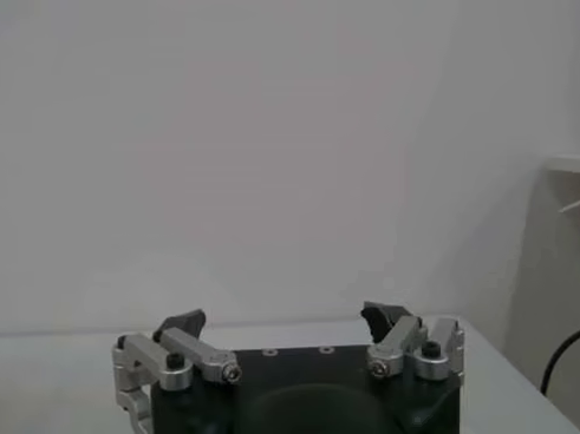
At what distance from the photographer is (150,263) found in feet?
1.804

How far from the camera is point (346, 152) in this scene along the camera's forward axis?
51.7 cm

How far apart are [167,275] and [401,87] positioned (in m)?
0.406

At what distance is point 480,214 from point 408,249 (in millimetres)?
105

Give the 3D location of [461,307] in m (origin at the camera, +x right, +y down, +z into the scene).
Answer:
(0.246, 0.130, 0.573)

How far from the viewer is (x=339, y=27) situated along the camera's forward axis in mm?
479

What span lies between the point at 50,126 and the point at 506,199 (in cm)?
61.5

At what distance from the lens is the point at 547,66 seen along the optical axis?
496mm

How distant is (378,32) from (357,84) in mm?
64

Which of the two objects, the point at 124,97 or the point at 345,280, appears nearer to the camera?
the point at 124,97

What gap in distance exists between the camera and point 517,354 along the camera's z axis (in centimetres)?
58.5

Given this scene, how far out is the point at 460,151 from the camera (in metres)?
0.519

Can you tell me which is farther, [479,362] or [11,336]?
[11,336]

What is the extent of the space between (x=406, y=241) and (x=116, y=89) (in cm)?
43.7

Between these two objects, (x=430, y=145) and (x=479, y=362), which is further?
(x=430, y=145)

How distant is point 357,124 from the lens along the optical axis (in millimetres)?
508

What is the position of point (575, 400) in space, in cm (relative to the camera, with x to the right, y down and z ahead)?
(39.4, 25.4, 55.5)

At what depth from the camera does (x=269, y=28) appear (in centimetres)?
47.6

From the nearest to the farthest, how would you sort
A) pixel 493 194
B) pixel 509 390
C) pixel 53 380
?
pixel 509 390
pixel 53 380
pixel 493 194

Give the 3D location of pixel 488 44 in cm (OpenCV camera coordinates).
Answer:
(24.0, -21.0, 48.9)

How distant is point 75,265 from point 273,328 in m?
0.305

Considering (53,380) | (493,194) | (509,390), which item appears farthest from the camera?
(493,194)

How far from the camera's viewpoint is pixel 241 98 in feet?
1.625
